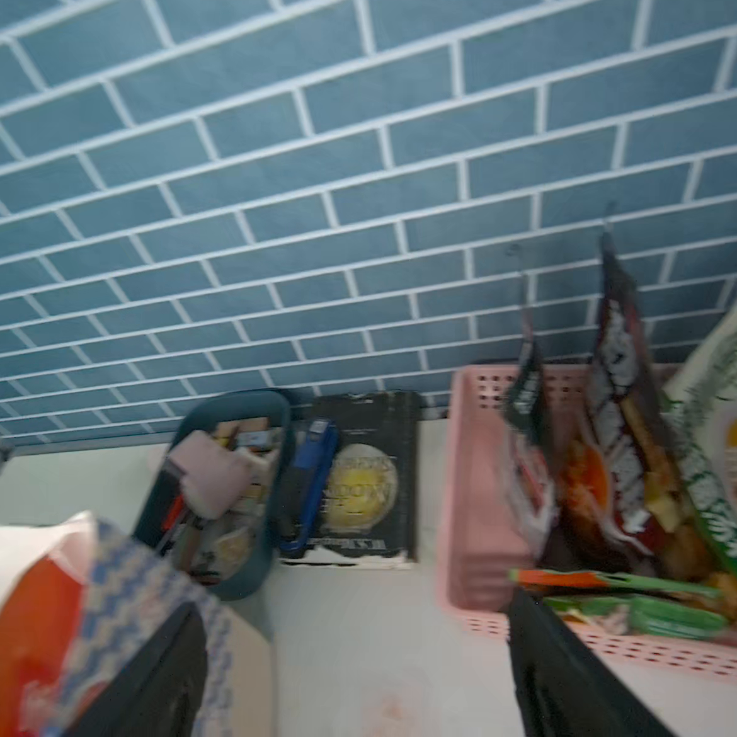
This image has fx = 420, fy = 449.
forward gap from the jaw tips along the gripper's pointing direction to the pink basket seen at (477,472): 336 mm
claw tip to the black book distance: 424 mm
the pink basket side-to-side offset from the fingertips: Right by 149 mm
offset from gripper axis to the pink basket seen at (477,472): Right by 149 mm and down by 231 mm
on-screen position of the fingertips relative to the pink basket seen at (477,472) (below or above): Below
